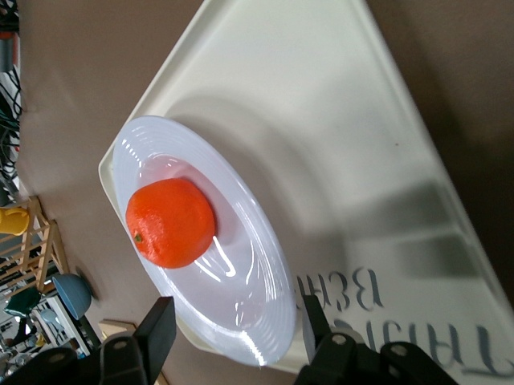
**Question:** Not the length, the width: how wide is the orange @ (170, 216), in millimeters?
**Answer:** Somewhere near 65 millimeters.

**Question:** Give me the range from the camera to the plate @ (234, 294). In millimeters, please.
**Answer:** It's roughly 299 millimeters from the lens.

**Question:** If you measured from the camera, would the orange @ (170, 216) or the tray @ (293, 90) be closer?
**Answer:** The tray is closest.

